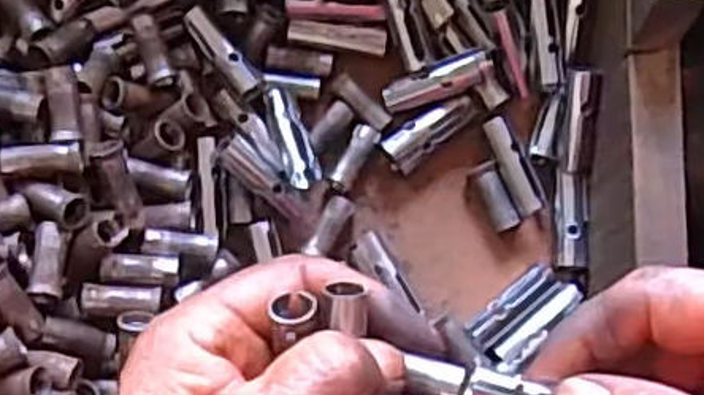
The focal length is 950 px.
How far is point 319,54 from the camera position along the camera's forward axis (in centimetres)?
34.9

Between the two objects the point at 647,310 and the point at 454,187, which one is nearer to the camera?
the point at 647,310

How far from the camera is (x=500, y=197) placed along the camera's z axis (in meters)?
0.34

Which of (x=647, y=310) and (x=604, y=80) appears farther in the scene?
(x=604, y=80)

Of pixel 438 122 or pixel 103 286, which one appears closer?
pixel 103 286

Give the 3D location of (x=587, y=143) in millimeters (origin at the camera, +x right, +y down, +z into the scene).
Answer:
(84, -19, 339)

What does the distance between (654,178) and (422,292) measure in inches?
3.61

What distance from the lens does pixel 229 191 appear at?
13.34 inches

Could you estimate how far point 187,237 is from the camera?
323 mm

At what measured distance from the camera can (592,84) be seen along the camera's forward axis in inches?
13.16

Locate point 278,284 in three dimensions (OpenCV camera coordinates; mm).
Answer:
(-20, 23, 259)

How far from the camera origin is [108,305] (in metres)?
0.31

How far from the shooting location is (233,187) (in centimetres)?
33.9

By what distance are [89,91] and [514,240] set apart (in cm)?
15.9

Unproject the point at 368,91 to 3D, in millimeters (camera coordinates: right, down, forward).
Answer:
(6, -39, 348)

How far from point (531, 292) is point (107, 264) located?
0.14 metres

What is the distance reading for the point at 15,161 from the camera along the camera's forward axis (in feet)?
1.00

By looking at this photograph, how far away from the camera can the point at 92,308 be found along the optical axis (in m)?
0.30

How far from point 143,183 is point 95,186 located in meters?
0.02

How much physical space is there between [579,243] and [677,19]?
0.09 metres

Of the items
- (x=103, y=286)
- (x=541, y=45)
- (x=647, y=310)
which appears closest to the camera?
(x=647, y=310)

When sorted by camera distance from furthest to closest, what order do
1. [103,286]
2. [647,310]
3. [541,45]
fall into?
[541,45] → [103,286] → [647,310]

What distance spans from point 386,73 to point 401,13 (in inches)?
0.97
